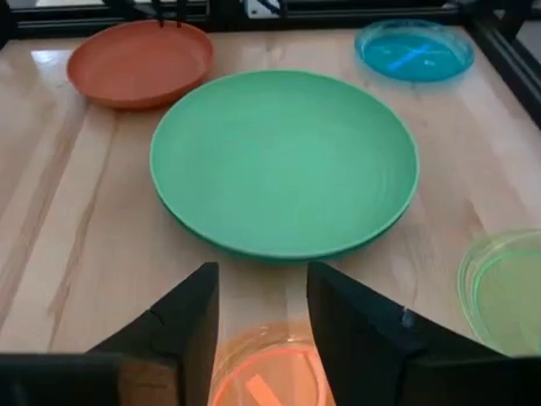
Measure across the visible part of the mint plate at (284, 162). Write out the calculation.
True span ≈ 24.2 cm
Edges: (150, 165), (418, 165)
Span in the image = 418 - 150 = 268 px
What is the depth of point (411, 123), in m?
0.44
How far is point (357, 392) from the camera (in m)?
0.07
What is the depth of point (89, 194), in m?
0.39
